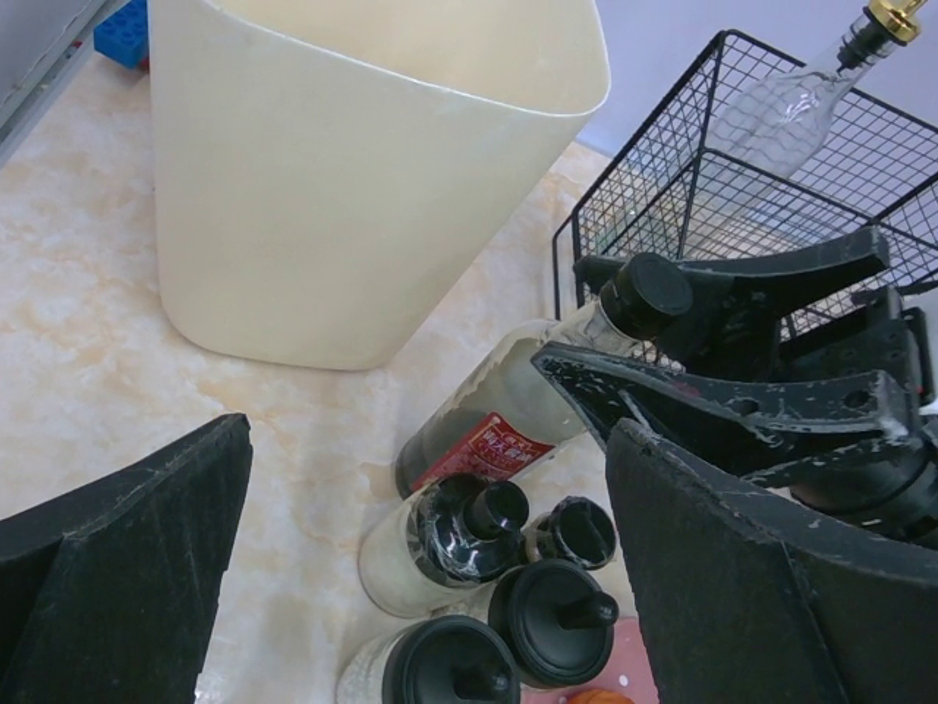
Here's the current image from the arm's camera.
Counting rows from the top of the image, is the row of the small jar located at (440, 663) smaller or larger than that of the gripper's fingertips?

larger

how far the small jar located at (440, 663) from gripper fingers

7.2 inches

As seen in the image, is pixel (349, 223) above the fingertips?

yes

